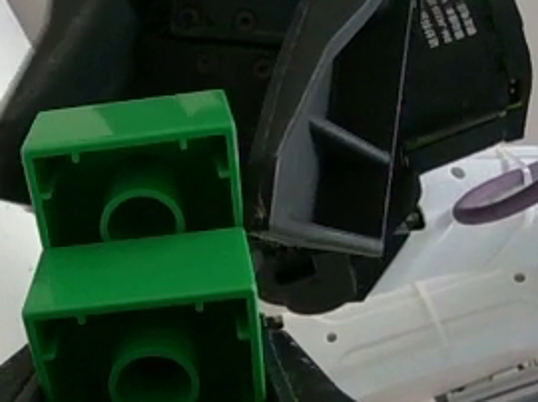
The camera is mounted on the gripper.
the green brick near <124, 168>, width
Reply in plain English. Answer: Approximately 22 mm.
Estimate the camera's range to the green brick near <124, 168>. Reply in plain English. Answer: I'd estimate 124 mm.
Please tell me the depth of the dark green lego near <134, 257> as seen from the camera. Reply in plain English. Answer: I'd estimate 122 mm.
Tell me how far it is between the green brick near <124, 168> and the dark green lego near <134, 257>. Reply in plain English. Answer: Just about 14 mm.
